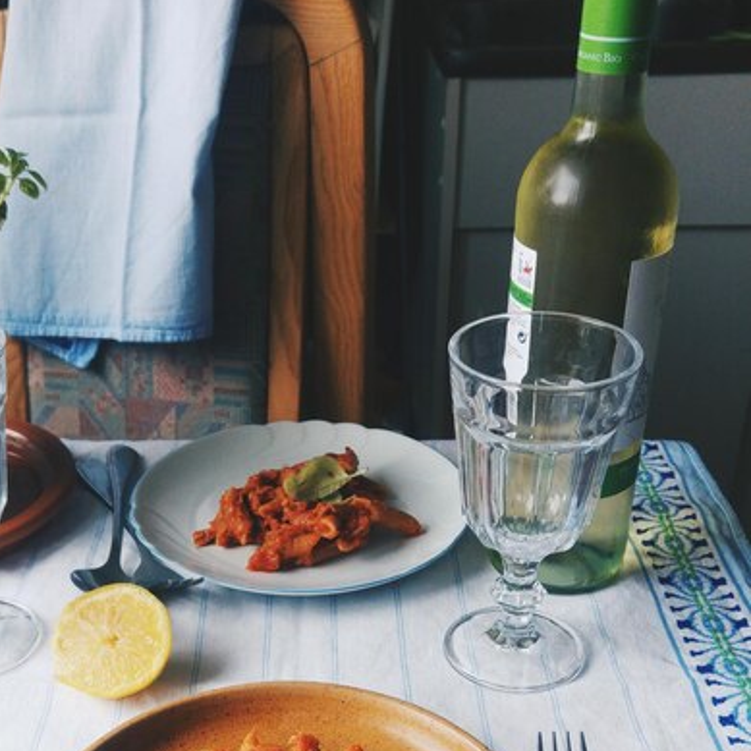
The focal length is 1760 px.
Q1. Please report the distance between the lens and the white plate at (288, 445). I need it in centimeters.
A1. 106.9 cm, roughly.

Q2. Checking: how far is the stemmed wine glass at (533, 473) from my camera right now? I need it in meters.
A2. I'd estimate 0.838 m.

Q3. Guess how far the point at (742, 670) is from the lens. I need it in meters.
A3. The camera is 0.860 m from the point at (742, 670).

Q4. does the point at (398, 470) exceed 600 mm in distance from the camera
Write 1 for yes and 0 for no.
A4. 1

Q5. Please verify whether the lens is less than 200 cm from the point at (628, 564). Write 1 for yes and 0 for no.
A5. 1

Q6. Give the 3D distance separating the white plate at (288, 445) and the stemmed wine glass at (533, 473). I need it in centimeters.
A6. Roughly 26.1 cm in a straight line.

